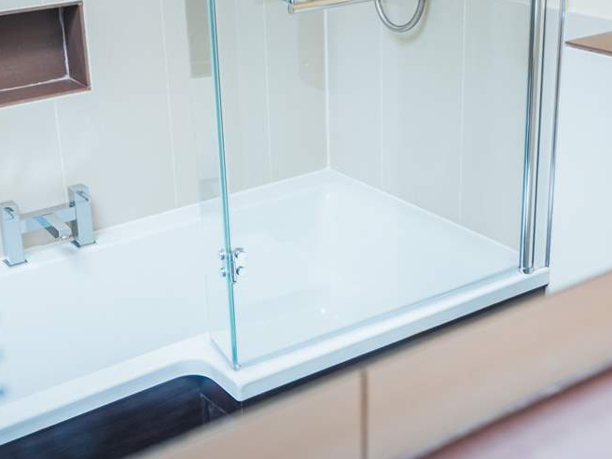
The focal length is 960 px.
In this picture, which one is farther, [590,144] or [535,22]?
[535,22]

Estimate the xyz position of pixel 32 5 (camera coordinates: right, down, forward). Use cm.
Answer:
(-66, -54, 229)

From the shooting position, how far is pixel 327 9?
1983 mm

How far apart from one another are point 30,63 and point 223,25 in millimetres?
711

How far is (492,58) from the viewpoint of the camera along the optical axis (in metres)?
1.80

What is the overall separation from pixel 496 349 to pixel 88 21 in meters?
1.81

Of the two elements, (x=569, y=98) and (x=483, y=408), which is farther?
(x=569, y=98)

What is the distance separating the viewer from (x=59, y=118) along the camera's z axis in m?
2.39

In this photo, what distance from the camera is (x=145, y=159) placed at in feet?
8.33

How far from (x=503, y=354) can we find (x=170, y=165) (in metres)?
1.83

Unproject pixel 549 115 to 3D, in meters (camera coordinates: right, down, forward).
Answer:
(0.35, -0.17, 1.41)

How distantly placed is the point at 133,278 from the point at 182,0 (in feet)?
2.57

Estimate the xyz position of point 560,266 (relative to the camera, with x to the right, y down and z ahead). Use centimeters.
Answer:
(27, 4, 101)

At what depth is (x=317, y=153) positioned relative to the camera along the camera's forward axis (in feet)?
6.22

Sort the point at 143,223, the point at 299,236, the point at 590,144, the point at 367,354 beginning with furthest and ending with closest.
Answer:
1. the point at 143,223
2. the point at 299,236
3. the point at 590,144
4. the point at 367,354

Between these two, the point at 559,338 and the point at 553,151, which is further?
the point at 553,151

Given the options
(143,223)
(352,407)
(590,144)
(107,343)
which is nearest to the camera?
(352,407)

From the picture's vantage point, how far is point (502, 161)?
162 cm

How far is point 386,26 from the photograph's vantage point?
6.49 ft

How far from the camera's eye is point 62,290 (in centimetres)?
206

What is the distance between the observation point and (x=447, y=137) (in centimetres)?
180

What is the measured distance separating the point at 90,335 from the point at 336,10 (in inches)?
32.6

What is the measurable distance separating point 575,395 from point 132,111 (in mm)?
1847
